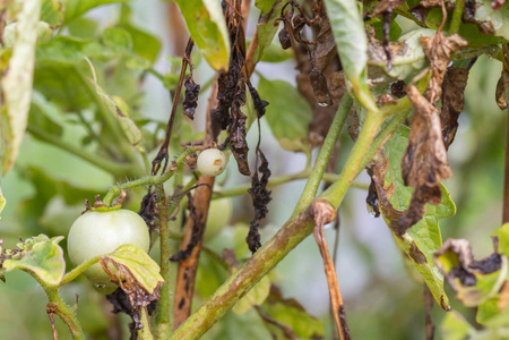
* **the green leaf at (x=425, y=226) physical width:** 3.7 centimetres
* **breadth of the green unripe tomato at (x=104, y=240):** 4.3 centimetres
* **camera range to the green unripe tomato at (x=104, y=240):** 47.5 centimetres
